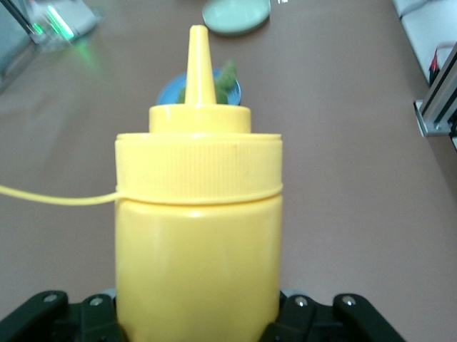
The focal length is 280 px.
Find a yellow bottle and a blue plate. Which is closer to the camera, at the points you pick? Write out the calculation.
Yellow bottle: pixel (198, 211), depth ≈ 7.5 cm
Blue plate: pixel (168, 94), depth ≈ 66.7 cm
Comparison: 7.5 < 66.7
Closer: yellow bottle
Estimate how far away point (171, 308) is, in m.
0.08
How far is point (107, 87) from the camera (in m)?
0.76
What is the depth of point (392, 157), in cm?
49.7
